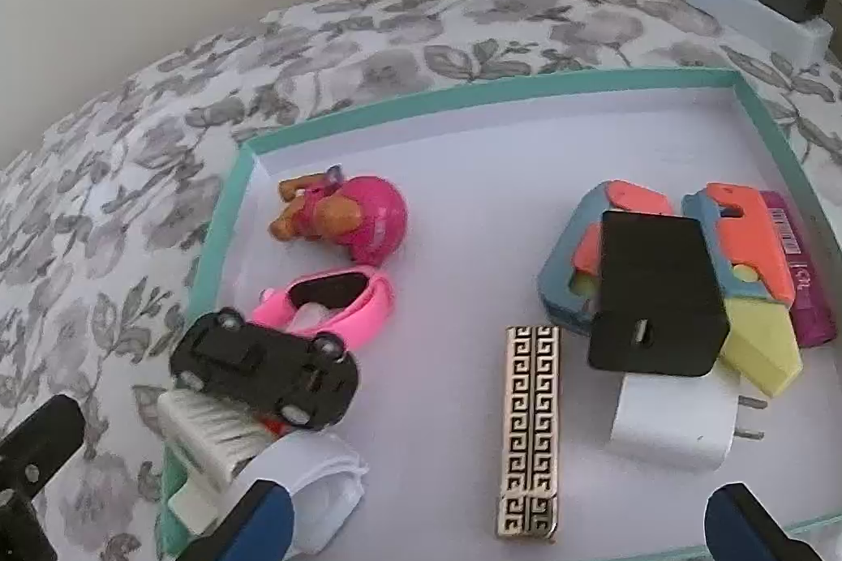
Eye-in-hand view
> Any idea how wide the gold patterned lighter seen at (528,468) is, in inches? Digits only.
0.8
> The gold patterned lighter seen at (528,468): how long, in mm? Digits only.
80
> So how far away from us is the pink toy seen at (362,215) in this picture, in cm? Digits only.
20.6
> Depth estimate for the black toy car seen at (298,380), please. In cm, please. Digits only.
16.9
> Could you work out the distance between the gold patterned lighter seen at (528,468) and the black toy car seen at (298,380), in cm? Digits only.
8.8
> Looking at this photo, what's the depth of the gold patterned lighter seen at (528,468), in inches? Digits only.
6.7
